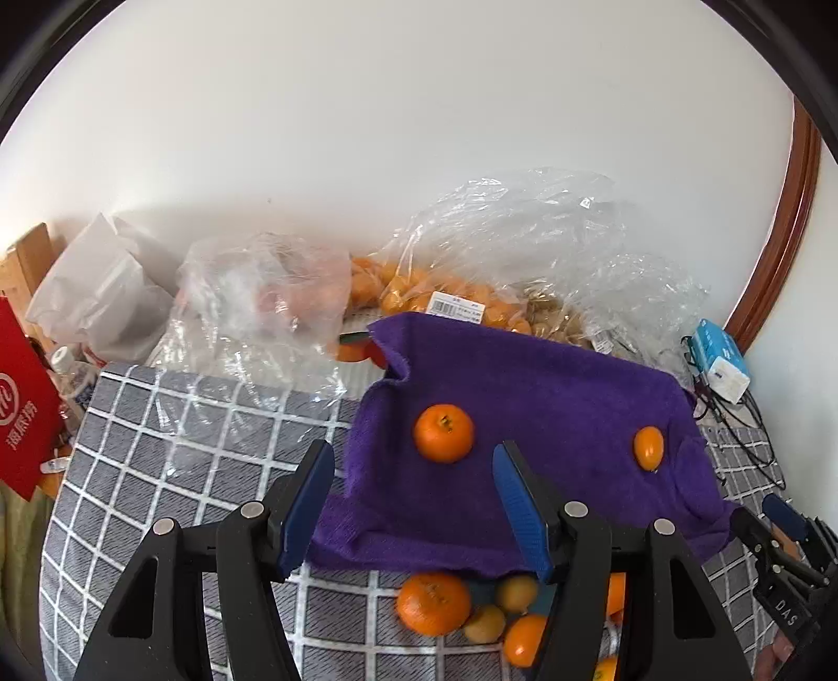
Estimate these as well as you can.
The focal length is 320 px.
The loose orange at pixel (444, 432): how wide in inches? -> 1.7 inches
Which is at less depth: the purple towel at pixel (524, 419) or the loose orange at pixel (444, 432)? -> the loose orange
